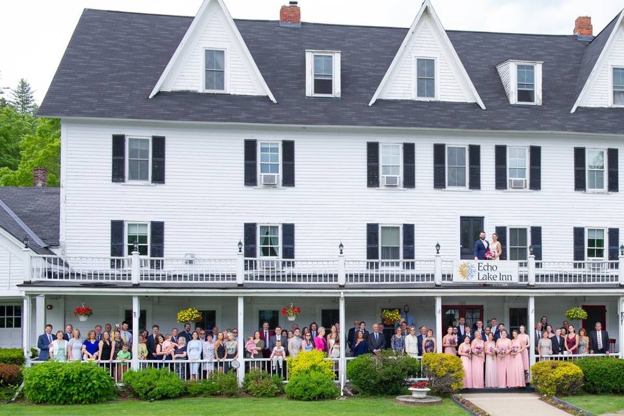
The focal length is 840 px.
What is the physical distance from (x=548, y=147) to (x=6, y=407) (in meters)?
19.7

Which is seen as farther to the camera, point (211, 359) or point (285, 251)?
point (285, 251)

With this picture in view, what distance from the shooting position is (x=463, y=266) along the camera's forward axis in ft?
84.4

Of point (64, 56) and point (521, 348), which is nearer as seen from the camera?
point (521, 348)

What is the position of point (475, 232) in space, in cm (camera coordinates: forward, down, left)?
(2969, 86, -575)

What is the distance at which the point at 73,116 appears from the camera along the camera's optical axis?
2739 cm

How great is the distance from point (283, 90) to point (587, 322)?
44.7 ft

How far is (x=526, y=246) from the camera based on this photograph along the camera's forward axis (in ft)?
98.0

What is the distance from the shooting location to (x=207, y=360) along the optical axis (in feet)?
78.8

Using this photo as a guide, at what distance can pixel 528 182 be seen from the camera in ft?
97.9

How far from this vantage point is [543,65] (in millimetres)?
32938

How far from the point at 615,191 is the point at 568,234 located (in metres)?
2.37

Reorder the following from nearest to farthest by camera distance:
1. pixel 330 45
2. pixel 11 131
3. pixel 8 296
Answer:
pixel 8 296
pixel 330 45
pixel 11 131

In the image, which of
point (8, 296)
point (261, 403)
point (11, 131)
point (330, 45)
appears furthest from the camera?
point (11, 131)

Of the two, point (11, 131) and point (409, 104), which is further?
point (11, 131)

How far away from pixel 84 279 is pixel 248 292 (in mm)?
5285

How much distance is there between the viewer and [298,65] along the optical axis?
1228 inches

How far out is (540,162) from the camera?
30.0m

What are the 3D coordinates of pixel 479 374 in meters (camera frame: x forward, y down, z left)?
(24.50, 4.82, -4.86)

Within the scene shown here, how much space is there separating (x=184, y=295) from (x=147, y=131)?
611 centimetres

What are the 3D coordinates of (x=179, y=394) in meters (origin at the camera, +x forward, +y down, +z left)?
(23.17, 5.11, 3.63)

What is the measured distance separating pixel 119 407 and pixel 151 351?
3.06m

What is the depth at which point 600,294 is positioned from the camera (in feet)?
87.4
